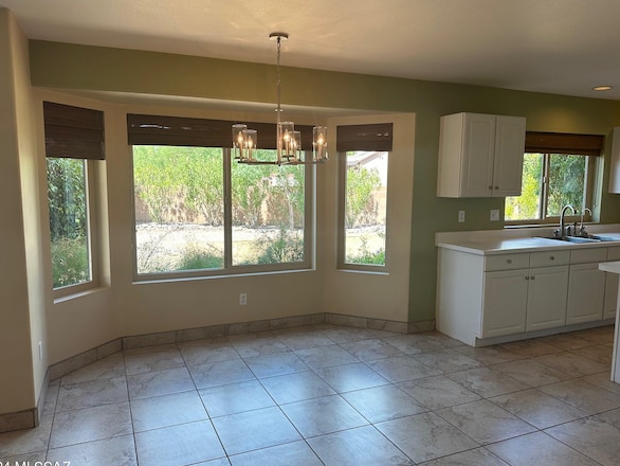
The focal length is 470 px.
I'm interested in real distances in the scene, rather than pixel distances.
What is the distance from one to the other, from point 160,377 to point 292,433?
1263 millimetres

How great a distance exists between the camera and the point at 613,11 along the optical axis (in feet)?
8.45

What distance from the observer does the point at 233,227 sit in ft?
14.5

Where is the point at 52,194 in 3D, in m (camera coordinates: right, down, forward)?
(-1.90, -0.28, 3.43)

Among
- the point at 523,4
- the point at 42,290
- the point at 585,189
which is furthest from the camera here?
the point at 585,189

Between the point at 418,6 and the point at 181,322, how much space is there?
3.18 metres

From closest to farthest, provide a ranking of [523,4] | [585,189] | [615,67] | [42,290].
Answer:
[523,4] < [42,290] < [615,67] < [585,189]

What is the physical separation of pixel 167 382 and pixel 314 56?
8.73 ft

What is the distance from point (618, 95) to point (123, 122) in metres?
5.17

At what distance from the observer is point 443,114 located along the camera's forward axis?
4485 mm

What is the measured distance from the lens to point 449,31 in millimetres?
2909

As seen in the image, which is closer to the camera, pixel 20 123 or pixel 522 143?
pixel 20 123

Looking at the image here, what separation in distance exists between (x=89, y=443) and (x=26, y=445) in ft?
1.12

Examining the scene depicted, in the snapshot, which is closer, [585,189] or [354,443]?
[354,443]

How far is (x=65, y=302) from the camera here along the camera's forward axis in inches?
137

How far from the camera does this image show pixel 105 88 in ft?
10.9

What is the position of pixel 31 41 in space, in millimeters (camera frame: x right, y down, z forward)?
(-1858, -1273, 3109)

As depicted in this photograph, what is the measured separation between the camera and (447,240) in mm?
4606

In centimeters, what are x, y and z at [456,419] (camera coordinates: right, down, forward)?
(92, 117, 293)

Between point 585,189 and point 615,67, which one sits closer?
point 615,67

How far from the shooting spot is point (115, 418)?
2891 mm

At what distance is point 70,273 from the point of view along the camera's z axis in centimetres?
365

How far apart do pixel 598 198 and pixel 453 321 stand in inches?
106
